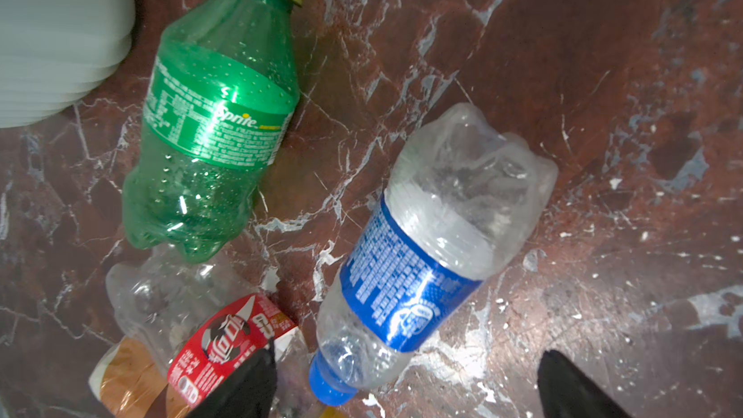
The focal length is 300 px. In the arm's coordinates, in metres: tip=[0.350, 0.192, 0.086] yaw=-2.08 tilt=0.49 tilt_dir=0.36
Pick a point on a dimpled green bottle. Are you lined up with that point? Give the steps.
Dimpled green bottle: pixel (211, 119)
Going straight down, the gripper lands at: (421, 324)
Offset right in the image ≈ -0.095 m
Offset up in the image ≈ 0.073 m
Image right, in the arm's axes = (cos(yaw), sin(yaw)) = (cos(-2.08), sin(-2.08)) = (-0.487, -0.873)
Image up, in the arm's axes = (-sin(yaw), cos(yaw)) = (0.873, -0.487)
Move = offset right × image right + offset up × image up = -0.095 × (-0.487, -0.873) + 0.073 × (0.873, -0.487) = (0.110, 0.047) m
Goal = tip + move = (0.350, 0.192) + (0.110, 0.047) = (0.460, 0.239) m
Length of the move = √(0.110² + 0.047²) = 0.120 m
Lined up (within 0.02 m)? 0.120 ≥ 0.02, so no
